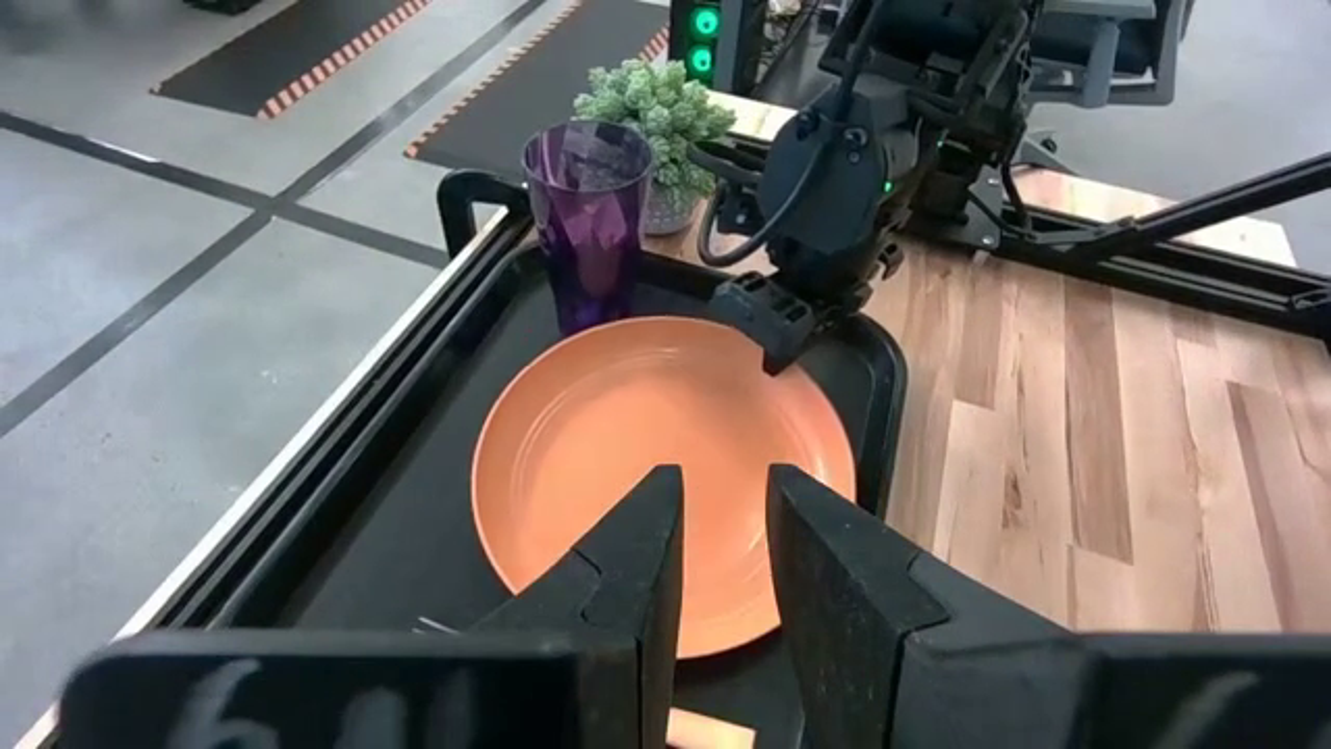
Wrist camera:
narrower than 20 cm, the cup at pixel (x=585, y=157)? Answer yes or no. Yes.
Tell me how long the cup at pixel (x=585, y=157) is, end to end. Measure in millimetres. 151 mm.
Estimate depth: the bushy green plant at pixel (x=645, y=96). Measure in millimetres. 562 mm.
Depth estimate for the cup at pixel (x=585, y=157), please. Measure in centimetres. 50.2 cm.
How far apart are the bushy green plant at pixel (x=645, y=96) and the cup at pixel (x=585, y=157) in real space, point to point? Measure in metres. 0.102 m.
